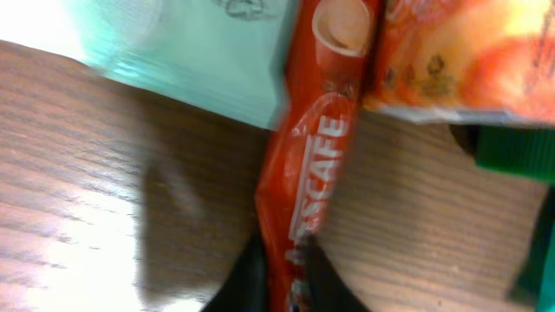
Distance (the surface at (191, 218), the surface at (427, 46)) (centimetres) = 8.5
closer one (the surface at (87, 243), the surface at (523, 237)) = surface at (87, 243)
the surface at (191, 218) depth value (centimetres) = 9.3
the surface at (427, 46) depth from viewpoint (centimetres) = 6.9
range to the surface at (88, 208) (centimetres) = 8.6
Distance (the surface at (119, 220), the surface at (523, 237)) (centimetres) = 16.6
